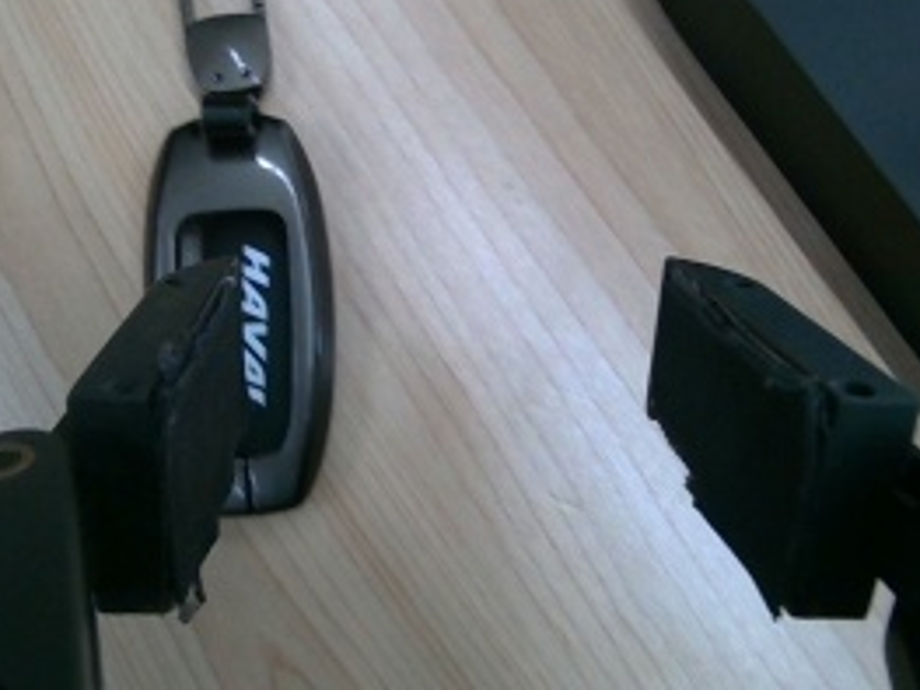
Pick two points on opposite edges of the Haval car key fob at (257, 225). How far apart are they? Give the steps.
Physical span ~ 3.8 cm
Edge pixels: (146, 240), (320, 218)
Span in the image = sqrt((320 - 146)**2 + (240 - 218)**2) = 175 px
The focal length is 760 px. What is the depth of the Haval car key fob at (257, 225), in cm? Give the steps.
Distance from the camera = focal length * physical span / span in the image = 760 * 3.8 / 175 = 16.5 cm
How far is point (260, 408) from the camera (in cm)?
16.2
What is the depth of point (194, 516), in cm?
7.6
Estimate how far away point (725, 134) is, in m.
0.192
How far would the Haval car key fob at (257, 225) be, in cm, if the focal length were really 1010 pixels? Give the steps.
Distance from the camera = focal length * physical span / span in the image = 1010 * 3.8 / 175 = 21.9 cm
